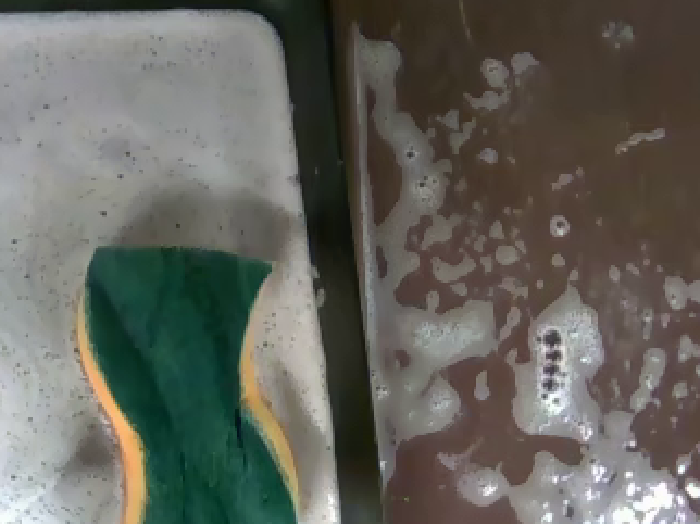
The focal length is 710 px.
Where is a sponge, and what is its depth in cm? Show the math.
Location: (209, 518)
Endpoints: (104, 415), (262, 395)
Span in pixels = sqrt((262 - 104)^2 + (415 - 395)^2) = 159 px
Actual span: about 5.6 cm
Depth = focal length * actual span / span in pixels = 710 * 5.6 / 159 = 25.0 cm
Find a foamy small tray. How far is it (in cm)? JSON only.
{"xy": [20, 105], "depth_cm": 26.7}
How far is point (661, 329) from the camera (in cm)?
32.8
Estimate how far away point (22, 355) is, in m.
0.263
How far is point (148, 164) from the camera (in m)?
0.277
